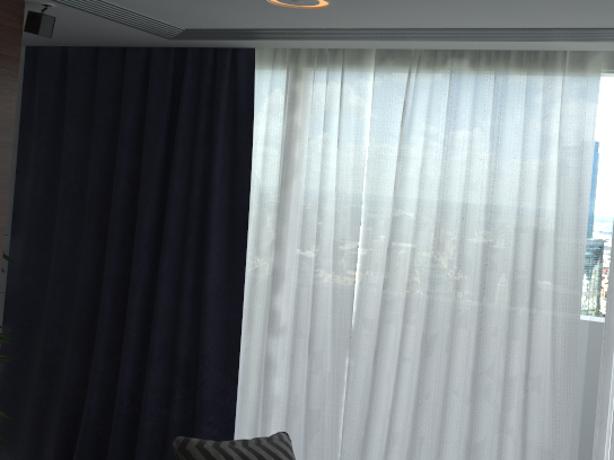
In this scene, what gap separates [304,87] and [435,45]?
2.74 ft

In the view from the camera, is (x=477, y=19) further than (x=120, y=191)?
No

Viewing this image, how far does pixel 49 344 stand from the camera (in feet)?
18.8

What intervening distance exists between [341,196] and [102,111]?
1526mm

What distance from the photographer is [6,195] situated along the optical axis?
14.3ft

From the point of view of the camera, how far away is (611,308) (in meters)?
4.53

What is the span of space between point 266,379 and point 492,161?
5.29 feet

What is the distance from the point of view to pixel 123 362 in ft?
17.9

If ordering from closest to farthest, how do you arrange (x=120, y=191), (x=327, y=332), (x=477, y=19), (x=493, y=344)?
(x=477, y=19), (x=493, y=344), (x=327, y=332), (x=120, y=191)

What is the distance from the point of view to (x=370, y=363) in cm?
499

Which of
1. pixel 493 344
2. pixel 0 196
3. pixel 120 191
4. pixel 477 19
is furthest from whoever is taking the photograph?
pixel 120 191

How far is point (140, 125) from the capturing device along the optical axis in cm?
554

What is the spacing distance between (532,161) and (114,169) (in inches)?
92.5

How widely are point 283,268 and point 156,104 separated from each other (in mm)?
1166

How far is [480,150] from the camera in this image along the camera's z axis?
4762 mm

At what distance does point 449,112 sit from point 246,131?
110 centimetres

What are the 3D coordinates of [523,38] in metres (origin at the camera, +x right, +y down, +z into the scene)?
(0.92, -0.81, 4.23)

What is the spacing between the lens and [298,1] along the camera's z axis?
3.85 metres

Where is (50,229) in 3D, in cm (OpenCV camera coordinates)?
(-150, 0, 581)

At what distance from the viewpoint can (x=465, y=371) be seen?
4.79 metres

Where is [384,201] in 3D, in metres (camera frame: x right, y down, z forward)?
(0.38, -0.14, 4.96)

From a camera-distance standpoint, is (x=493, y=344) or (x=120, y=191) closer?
(x=493, y=344)

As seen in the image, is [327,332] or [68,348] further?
[68,348]
